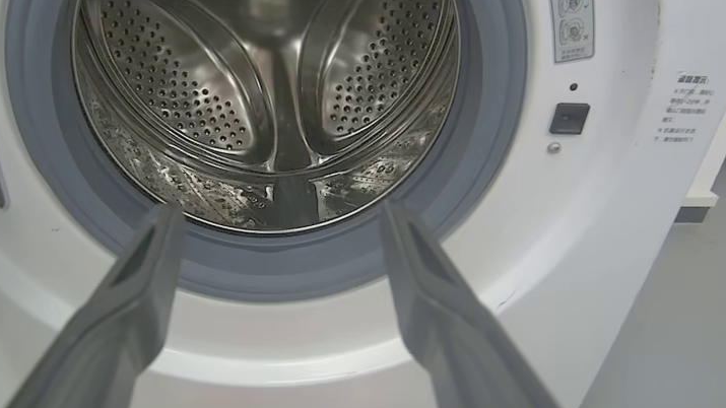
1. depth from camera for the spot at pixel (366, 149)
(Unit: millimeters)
757 millimeters
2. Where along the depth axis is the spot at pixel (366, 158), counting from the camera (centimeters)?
75.2 centimeters
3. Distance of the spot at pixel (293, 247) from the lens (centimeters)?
44.9 centimeters
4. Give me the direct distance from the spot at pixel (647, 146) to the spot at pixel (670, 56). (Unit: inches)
2.4 inches
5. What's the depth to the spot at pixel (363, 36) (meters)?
0.690 meters
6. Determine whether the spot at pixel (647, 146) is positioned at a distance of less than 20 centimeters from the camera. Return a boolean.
False
